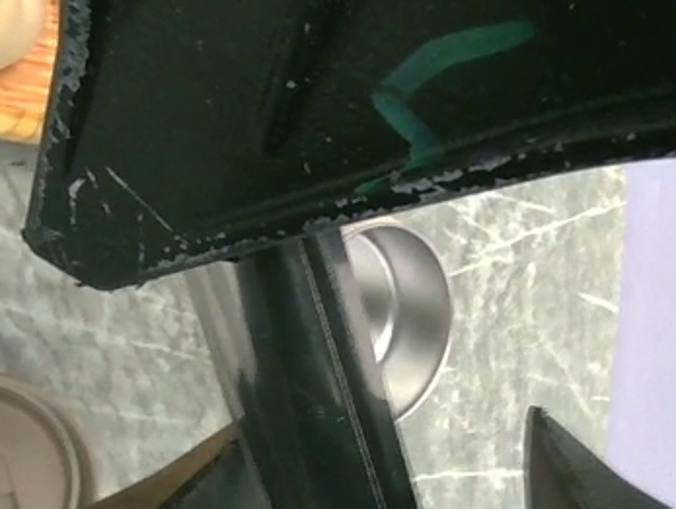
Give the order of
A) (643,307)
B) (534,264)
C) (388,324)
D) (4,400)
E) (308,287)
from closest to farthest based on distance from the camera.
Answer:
(308,287) < (4,400) < (388,324) < (534,264) < (643,307)

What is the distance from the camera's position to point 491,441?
55.2cm

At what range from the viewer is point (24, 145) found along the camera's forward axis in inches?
13.18

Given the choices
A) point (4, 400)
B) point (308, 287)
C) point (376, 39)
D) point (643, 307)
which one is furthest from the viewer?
point (643, 307)

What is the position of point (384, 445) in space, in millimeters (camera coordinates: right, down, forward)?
(7, 28, 111)

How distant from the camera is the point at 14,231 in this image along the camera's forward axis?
0.335 meters

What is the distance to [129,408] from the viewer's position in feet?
1.224

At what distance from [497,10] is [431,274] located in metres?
0.360

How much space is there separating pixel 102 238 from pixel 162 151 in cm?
1.5

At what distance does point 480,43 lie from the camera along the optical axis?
7.2 centimetres

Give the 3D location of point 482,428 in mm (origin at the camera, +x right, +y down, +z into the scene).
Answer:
(105, 126, 544)

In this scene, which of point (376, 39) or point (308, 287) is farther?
point (308, 287)

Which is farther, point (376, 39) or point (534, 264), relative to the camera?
point (534, 264)

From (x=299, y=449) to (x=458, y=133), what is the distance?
54 mm

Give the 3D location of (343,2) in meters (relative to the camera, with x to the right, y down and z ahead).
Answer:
(0.001, -0.024, 0.075)

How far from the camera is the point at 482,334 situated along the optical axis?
0.532 m

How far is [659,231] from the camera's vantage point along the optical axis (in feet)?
2.031

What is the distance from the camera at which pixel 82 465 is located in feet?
1.159

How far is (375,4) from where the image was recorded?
0.074 m

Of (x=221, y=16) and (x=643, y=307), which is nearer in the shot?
(x=221, y=16)

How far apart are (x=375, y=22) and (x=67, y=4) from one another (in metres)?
0.032

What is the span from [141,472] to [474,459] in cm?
25.7
